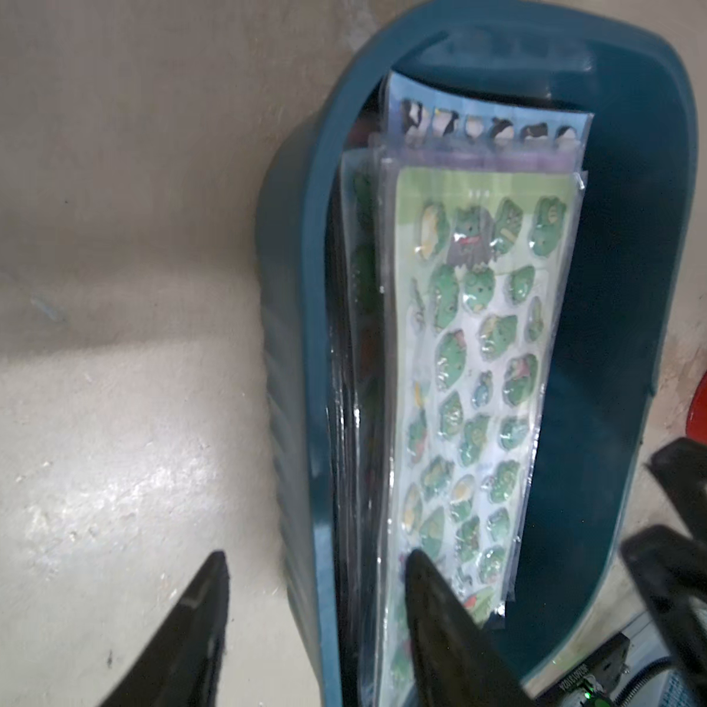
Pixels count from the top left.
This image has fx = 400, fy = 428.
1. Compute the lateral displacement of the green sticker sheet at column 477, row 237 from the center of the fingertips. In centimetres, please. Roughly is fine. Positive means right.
5
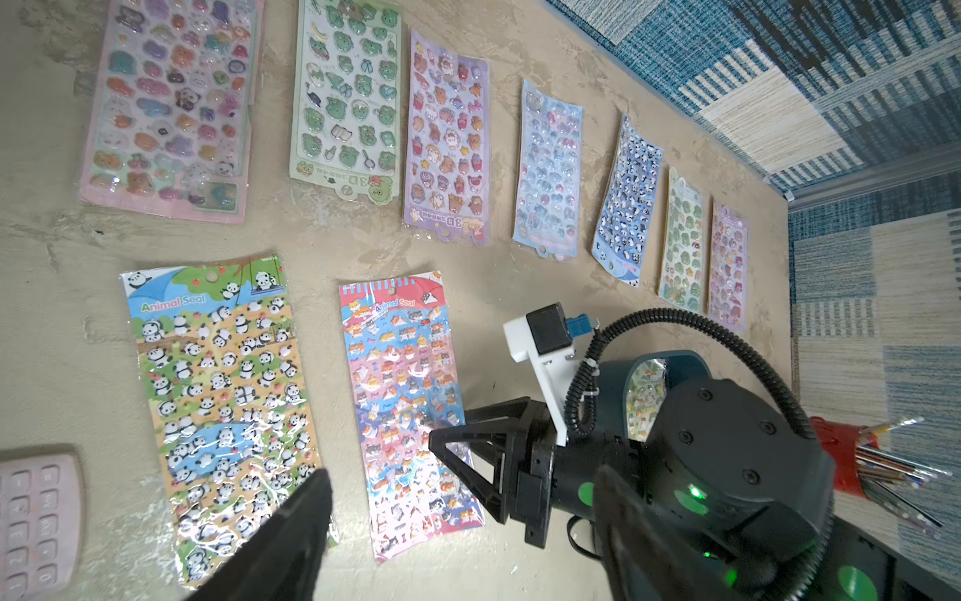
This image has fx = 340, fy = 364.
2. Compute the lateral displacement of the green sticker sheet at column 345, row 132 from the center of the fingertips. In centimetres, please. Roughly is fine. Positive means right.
-11
